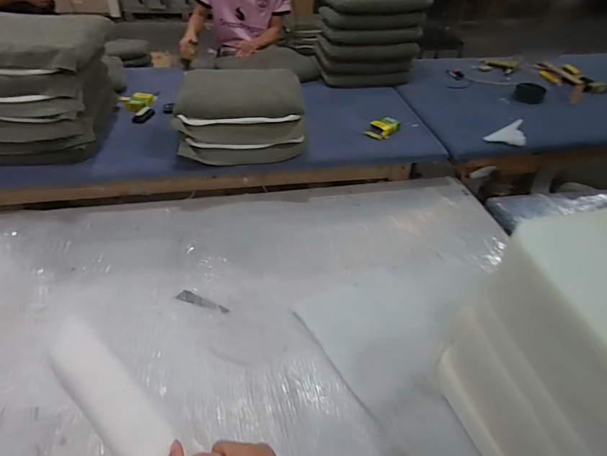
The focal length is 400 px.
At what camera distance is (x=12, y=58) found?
1.15 meters

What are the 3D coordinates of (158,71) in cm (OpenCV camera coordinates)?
(-64.7, -70.2, 180.7)

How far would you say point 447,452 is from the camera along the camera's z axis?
0.85m

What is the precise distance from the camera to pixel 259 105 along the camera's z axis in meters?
1.31

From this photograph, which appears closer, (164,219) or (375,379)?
(375,379)

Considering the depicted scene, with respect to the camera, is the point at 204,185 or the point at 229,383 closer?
the point at 229,383

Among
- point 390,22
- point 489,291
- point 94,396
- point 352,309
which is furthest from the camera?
point 390,22

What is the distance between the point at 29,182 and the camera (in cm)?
137.8

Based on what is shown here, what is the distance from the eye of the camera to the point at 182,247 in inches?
49.60

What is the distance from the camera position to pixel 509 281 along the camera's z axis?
744 mm

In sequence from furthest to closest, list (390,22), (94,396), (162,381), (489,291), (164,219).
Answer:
(390,22) > (164,219) > (162,381) > (489,291) > (94,396)

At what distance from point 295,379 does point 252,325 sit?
0.633 ft

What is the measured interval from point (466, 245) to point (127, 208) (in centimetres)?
115.3

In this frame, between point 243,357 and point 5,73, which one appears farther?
point 5,73

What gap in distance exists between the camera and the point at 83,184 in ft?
4.55

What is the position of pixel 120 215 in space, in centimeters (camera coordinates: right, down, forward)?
(-62.1, -4.3, 136.6)

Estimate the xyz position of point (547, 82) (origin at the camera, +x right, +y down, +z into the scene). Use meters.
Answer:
(1.264, -0.753, 2.091)

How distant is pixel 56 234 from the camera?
1284mm

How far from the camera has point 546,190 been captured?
2.42 m

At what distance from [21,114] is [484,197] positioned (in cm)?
172.5

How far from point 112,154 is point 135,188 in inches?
5.37

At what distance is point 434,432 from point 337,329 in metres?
0.32

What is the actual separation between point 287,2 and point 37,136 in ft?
4.96
